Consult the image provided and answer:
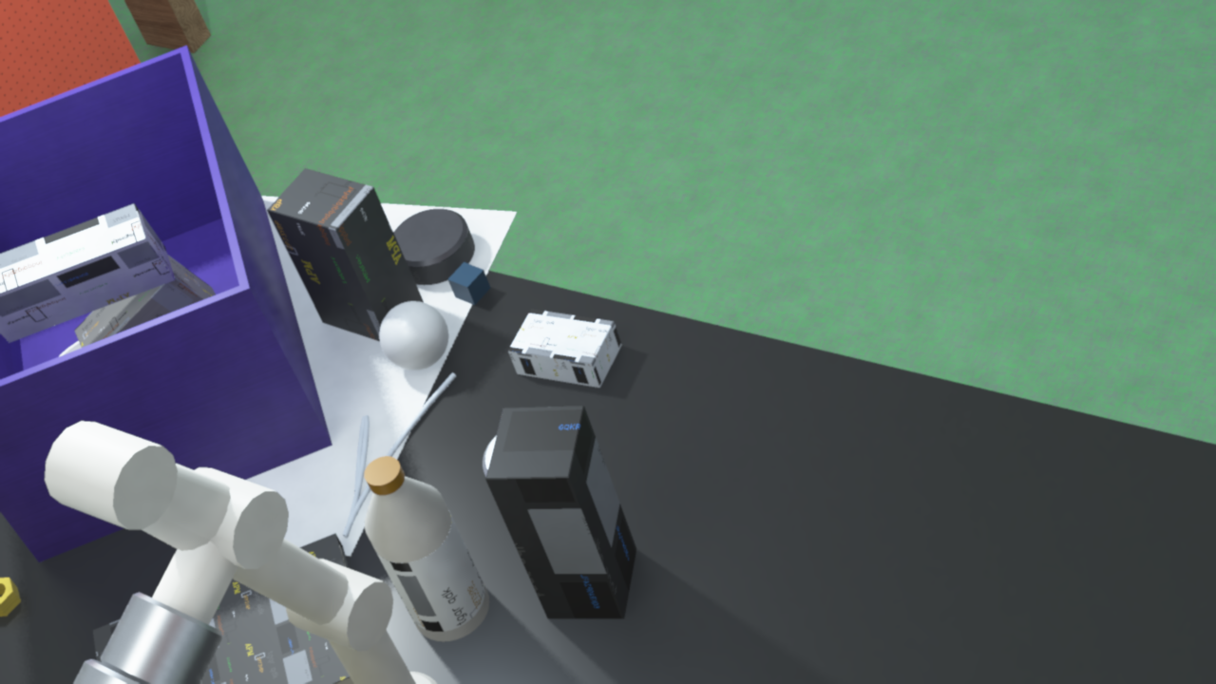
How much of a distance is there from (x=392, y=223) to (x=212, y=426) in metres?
0.362

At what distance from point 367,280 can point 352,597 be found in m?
0.495

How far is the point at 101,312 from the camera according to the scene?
1836 millimetres

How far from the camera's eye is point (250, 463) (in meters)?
1.781

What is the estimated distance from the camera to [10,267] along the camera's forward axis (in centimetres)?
170.8

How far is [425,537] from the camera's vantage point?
4.969ft

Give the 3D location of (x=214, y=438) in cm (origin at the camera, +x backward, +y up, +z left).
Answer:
(-174.7, -9.0, 36.8)

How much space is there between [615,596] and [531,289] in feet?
1.405

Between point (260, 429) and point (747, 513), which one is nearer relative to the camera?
point (747, 513)

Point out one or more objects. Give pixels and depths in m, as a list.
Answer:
- ball (413, 335): 1.792 m

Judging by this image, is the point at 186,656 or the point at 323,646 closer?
the point at 186,656

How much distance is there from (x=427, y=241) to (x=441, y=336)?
147 mm

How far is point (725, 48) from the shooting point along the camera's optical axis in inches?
135.61

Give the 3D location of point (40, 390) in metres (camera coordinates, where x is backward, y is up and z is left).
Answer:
(-1.648, -0.043, 0.501)

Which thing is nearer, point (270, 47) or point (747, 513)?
point (747, 513)

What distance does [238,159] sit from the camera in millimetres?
1991

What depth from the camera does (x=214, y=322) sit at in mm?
1656

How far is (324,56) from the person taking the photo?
146.56 inches
